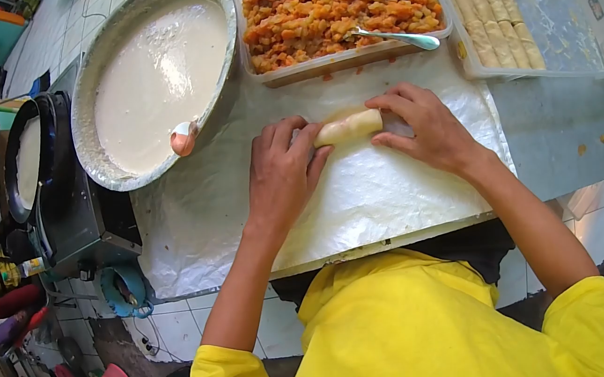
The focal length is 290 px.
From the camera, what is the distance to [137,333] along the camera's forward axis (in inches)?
52.30

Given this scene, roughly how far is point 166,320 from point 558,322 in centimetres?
161.8

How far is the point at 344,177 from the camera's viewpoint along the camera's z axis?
1.274 feet

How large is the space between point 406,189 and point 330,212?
0.357ft

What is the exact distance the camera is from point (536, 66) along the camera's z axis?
29.2 centimetres

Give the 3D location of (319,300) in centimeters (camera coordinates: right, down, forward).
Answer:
(2.6, 18.5, 45.3)

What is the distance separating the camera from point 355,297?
38.3 centimetres

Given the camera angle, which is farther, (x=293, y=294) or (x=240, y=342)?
(x=293, y=294)

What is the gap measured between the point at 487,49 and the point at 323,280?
44.4 centimetres

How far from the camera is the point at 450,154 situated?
294mm

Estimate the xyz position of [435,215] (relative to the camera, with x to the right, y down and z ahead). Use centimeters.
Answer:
(17.8, 3.4, 35.6)

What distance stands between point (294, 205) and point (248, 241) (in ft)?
0.237

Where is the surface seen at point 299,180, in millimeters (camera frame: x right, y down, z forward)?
(-2, -9, 330)

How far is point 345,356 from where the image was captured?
27.3cm

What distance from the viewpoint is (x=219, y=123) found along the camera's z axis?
0.399 m

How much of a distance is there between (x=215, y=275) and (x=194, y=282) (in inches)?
1.94

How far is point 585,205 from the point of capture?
68.3 cm

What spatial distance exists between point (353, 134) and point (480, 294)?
28.3cm

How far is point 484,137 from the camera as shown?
0.331m
